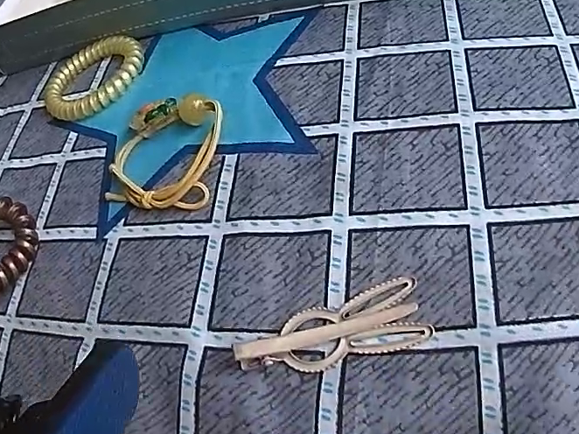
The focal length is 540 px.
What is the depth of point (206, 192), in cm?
18.5
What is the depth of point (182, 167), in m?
0.20
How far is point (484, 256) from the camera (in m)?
0.16
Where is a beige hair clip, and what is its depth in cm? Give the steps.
Pixel: (369, 323)
Endpoints: (243, 368), (418, 307)
Size in pixels = sqrt((418 - 243)^2 + (368 - 307)^2) = 185 px
Physical size ≈ 5.4 cm
Depth = focal length * physical size / size in pixels = 540 * 5.4 / 185 = 15.8 cm
